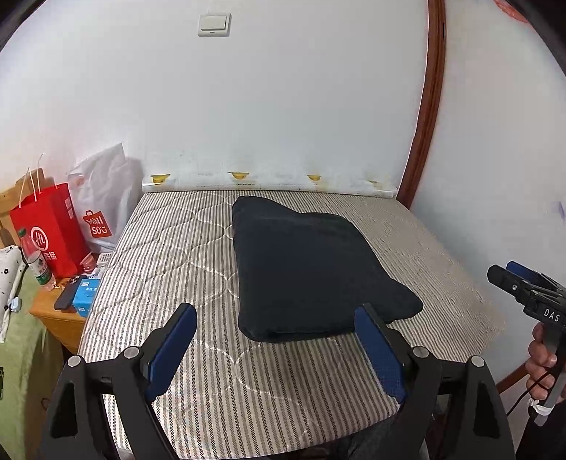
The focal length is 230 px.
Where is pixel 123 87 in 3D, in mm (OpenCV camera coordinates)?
(-467, -437, 444)

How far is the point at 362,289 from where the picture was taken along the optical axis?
0.311 m

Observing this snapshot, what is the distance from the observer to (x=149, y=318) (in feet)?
0.930

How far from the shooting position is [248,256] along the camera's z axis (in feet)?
1.129

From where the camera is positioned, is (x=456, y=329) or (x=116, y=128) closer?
(x=456, y=329)

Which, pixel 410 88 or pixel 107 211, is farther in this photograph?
pixel 410 88

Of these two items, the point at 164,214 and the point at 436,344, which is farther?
the point at 164,214

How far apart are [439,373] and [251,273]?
278 mm

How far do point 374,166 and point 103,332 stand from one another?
0.941m

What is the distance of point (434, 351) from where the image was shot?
0.929 ft

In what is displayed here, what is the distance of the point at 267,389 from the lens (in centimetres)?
23.1

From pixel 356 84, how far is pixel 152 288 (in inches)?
31.61

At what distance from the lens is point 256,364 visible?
258mm

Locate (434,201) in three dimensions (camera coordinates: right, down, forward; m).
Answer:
(0.628, -0.126, 0.780)

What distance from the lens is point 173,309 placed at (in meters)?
0.308

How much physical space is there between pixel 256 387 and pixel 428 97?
3.481 ft

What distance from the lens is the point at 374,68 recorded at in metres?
0.584

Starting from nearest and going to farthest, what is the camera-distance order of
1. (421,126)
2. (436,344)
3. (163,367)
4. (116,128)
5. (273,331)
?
1. (163,367)
2. (273,331)
3. (436,344)
4. (116,128)
5. (421,126)

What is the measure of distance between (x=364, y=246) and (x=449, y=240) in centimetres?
57.8

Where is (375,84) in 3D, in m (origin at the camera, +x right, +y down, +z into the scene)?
(0.320, -0.510, 0.621)

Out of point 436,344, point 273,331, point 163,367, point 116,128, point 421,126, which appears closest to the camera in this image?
point 163,367

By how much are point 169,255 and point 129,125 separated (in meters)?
0.462

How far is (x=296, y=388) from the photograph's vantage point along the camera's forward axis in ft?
0.773
